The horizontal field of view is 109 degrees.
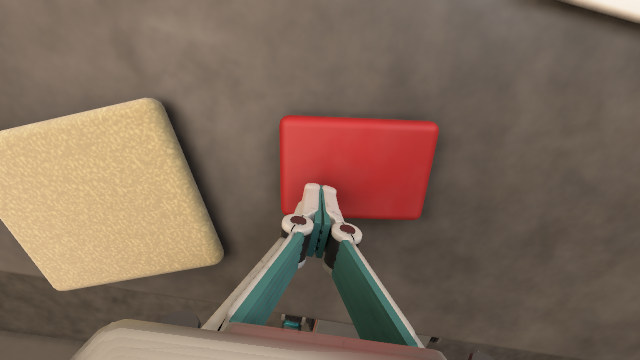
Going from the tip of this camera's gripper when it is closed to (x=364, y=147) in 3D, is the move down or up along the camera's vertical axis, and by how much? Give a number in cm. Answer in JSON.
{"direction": "up", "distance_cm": 4.6}

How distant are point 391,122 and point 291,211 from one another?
0.11 meters

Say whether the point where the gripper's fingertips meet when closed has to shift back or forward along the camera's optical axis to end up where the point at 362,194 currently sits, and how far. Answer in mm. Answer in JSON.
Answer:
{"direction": "forward", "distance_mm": 28}

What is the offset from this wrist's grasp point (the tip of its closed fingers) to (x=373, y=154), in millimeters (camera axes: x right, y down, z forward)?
(45, -41, 16)

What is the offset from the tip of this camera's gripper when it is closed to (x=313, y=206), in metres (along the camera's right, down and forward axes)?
(-0.003, -0.004, -0.030)

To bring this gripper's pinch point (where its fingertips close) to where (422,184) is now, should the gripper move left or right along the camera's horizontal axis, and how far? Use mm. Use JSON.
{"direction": "right", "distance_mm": 89}

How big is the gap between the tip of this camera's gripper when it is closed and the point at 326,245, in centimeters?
3.7

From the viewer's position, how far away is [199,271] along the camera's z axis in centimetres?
24.9

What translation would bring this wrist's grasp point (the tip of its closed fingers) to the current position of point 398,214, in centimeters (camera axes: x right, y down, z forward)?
(7.2, 1.1, 3.5)

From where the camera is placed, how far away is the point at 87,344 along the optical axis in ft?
0.13

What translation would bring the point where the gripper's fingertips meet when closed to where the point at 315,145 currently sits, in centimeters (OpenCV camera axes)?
(-0.2, -4.8, 1.3)

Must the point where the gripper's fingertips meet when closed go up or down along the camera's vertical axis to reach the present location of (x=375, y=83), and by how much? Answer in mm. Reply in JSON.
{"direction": "up", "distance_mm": 98}

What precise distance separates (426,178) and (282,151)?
4.85 inches

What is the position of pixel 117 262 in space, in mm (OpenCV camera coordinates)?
(-194, 79, 220)

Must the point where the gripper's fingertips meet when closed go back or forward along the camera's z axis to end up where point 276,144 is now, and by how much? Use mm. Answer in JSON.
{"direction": "forward", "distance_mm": 31}

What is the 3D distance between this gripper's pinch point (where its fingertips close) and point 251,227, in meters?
0.09

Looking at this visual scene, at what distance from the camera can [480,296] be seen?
26.3 cm

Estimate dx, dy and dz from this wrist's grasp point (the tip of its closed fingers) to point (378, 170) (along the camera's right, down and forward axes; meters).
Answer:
(0.050, -0.028, 0.021)

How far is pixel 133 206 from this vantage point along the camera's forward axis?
0.656 feet

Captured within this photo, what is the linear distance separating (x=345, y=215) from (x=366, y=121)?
0.273ft
